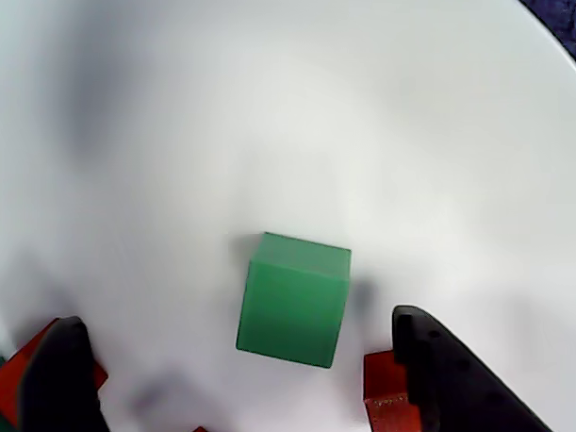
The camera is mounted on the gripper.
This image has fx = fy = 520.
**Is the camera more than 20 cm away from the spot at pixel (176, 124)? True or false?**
false

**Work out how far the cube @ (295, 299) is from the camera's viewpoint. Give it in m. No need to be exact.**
0.10 m

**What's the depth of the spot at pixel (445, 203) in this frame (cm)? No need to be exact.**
11 cm

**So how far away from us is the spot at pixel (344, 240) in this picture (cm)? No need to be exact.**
11 cm

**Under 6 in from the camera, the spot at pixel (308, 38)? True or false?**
true

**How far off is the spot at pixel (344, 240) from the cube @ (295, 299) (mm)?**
20 mm

